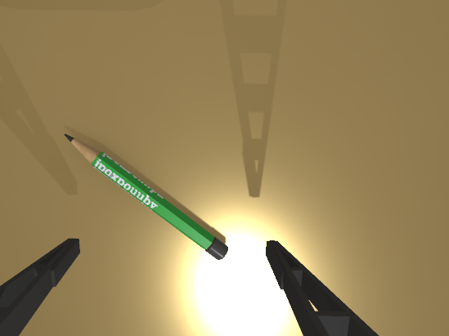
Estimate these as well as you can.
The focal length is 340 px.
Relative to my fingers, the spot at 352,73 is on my right.
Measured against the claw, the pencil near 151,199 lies left.
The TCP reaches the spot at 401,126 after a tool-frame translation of 11.7 centimeters to the right, 5.4 centimeters up and 2.8 centimeters forward.
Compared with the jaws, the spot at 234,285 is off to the right.
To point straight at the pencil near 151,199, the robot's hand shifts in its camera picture up.
